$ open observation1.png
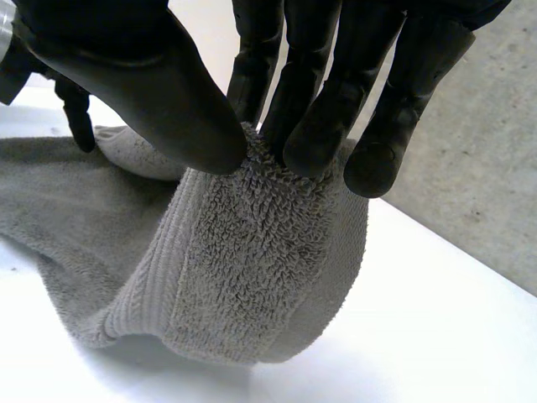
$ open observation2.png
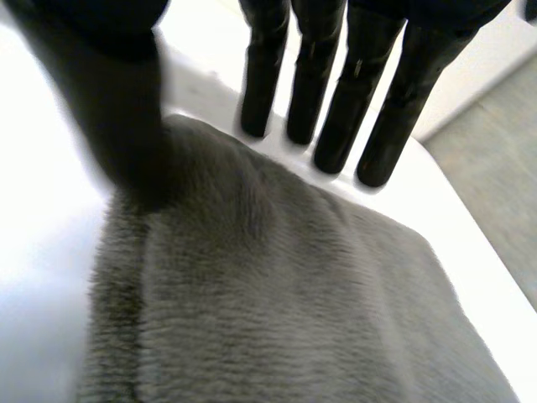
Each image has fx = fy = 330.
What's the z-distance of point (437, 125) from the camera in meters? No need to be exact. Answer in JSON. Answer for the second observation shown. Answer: {"answer_m": 0.75}
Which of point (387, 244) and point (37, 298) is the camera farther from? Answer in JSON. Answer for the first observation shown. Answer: {"answer": "point (387, 244)"}
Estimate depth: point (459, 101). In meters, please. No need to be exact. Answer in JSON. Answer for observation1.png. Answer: {"answer_m": 0.62}
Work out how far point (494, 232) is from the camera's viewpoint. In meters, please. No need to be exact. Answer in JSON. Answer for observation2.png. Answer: {"answer_m": 0.60}
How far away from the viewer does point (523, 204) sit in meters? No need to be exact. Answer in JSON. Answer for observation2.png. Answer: {"answer_m": 0.58}
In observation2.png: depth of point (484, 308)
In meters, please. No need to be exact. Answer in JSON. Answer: {"answer_m": 0.39}
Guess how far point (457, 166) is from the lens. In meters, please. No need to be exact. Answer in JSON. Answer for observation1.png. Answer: {"answer_m": 0.64}
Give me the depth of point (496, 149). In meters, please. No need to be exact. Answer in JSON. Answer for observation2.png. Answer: {"answer_m": 0.64}
